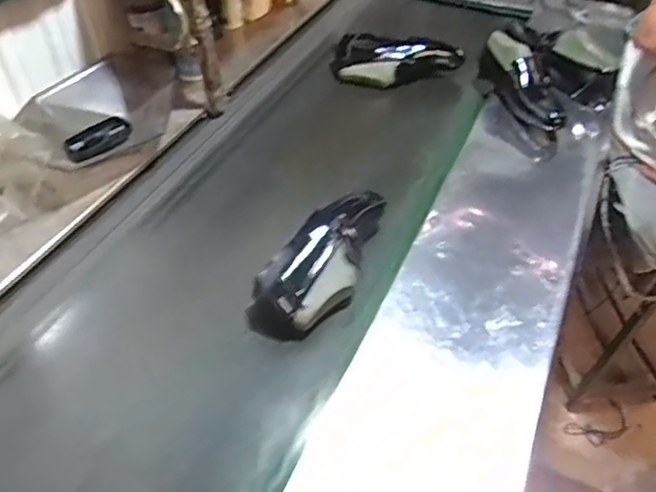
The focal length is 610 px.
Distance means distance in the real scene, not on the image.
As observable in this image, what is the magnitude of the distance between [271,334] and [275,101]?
564mm

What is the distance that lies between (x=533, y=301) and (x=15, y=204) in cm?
76.0

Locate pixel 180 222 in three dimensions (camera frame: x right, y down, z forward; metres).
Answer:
(-0.245, -0.040, 1.017)

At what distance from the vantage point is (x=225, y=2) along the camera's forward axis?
127.9 centimetres

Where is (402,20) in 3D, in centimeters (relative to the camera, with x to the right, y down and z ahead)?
(15.4, -46.8, 126.8)

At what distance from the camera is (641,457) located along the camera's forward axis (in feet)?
4.609

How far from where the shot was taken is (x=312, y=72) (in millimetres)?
1235

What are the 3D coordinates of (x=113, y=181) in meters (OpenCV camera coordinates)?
(-0.352, -0.107, 1.009)

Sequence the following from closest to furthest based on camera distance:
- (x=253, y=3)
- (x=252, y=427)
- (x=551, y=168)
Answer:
(x=252, y=427)
(x=551, y=168)
(x=253, y=3)

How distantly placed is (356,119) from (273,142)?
17.0 cm

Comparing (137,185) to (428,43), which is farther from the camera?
(428,43)

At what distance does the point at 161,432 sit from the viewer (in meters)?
0.896

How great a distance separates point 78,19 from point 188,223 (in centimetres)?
41.3

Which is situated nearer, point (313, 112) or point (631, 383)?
point (313, 112)

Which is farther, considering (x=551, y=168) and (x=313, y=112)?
(x=313, y=112)

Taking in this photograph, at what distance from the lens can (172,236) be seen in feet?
3.299

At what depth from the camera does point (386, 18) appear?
1.300m

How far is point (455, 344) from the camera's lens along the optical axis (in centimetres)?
81.6

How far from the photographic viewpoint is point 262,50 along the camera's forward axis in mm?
1341

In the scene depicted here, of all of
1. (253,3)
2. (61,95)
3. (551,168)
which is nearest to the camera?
(551,168)

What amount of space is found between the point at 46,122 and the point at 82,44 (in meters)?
0.171

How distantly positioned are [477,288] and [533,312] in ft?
0.274

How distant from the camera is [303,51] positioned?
1314 mm
